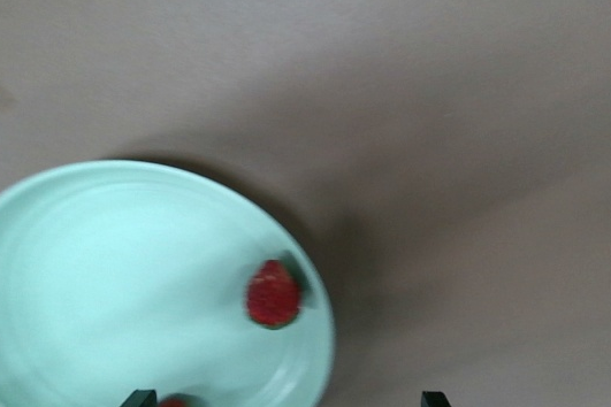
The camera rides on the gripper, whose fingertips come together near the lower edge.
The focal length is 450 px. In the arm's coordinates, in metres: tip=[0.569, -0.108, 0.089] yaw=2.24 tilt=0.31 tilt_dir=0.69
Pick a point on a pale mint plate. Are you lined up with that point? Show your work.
Pale mint plate: at (99, 278)
Spot straight below the gripper: (296, 301)
Gap right in the image ≈ -0.110 m
Gap up in the image ≈ 0.005 m
Image right, in the arm's axes = (cos(yaw), sin(yaw)) = (cos(2.24), sin(2.24)) = (-0.620, 0.784)
Image up, in the arm's axes = (-sin(yaw), cos(yaw)) = (-0.784, -0.620)
Move = gap right * image right + gap up * image up = -0.110 * (-0.620, 0.784) + 0.005 * (-0.784, -0.620) = (0.064, -0.089) m
Goal = tip + move = (0.569, -0.108) + (0.064, -0.089) = (0.633, -0.197) m
Length of the move = sqrt(0.064^2 + (-0.089)^2) = 0.110 m
Lined up (within 0.02 m)? 0.110 >= 0.02, so no
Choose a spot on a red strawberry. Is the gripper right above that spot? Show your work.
Red strawberry: at (273, 291)
Spot straight below the gripper: (296, 301)
Gap right in the image ≈ -0.011 m
Gap up in the image ≈ 0.006 m
Image right, in the arm's axes = (cos(yaw), sin(yaw)) = (cos(2.24), sin(2.24)) = (-0.620, 0.784)
Image up, in the arm's axes = (-sin(yaw), cos(yaw)) = (-0.784, -0.620)
Move = gap right * image right + gap up * image up = -0.011 * (-0.620, 0.784) + 0.006 * (-0.784, -0.620) = (0.002, -0.012) m
Goal = tip + move = (0.569, -0.108) + (0.002, -0.012) = (0.571, -0.120) m
Length of the move = sqrt(0.002^2 + (-0.012)^2) = 0.012 m
Lined up (within 0.02 m)? 0.012 < 0.02, so yes
